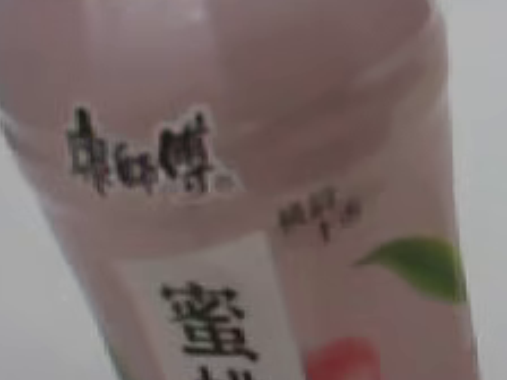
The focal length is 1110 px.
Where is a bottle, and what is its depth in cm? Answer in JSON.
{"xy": [220, 37], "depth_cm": 13.0}
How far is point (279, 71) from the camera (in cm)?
13.2
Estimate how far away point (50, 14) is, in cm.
13.3
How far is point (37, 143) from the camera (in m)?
0.142
